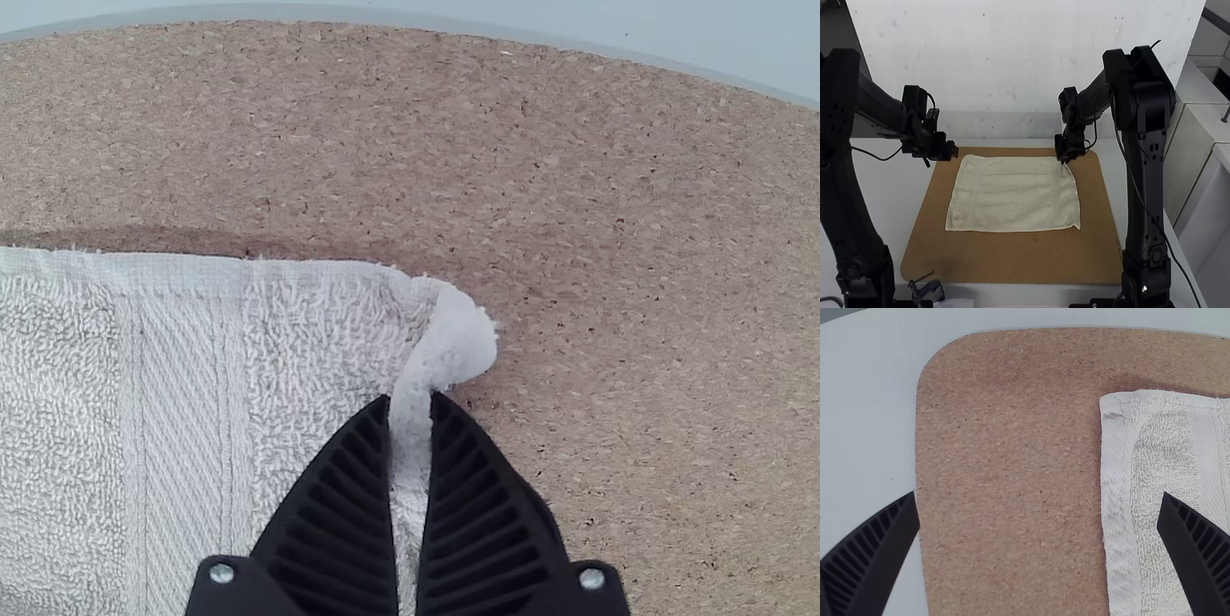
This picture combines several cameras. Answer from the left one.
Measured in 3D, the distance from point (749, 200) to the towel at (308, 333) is 8.9 cm.
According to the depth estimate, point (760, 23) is 12.8 cm from the camera.
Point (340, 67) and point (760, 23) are 9.4 cm apart.
